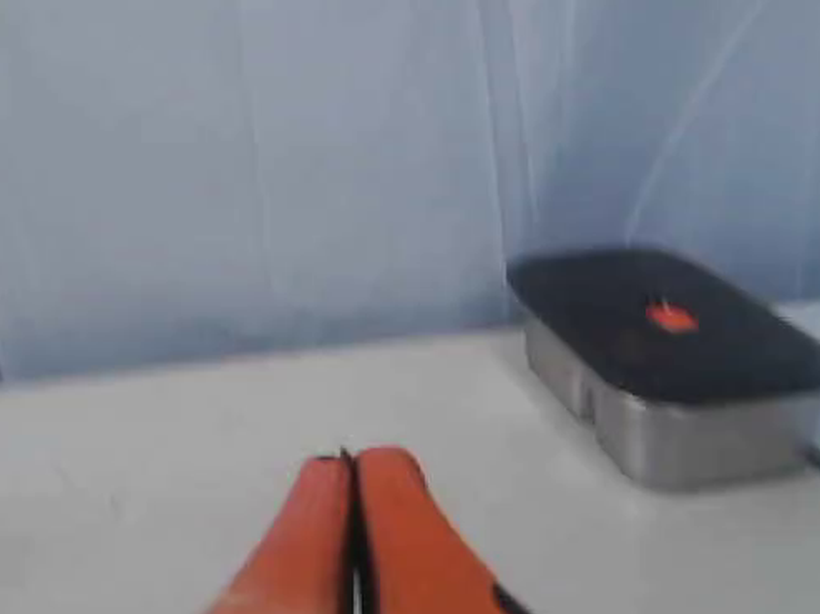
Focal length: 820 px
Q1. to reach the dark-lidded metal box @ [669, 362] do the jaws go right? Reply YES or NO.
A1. YES.

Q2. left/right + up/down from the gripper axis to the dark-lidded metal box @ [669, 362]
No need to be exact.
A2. Right by 20 cm, then down by 14 cm.

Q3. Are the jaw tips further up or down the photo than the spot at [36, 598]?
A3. Up.

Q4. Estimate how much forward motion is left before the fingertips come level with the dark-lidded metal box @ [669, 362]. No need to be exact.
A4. Roughly 36 cm.

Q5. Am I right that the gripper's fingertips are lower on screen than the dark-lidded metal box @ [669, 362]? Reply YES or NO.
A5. YES.

